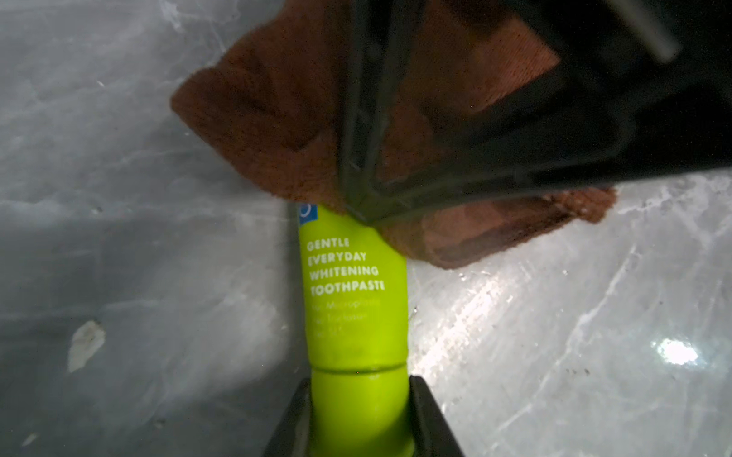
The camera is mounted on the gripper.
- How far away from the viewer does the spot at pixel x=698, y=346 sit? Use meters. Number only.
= 0.127
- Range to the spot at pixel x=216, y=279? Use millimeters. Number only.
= 101
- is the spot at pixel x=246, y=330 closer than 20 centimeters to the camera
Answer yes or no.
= yes
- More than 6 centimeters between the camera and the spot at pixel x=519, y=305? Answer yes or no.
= yes
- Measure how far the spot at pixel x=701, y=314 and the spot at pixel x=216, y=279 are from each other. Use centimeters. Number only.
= 19.8
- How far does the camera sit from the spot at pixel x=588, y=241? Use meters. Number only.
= 0.126
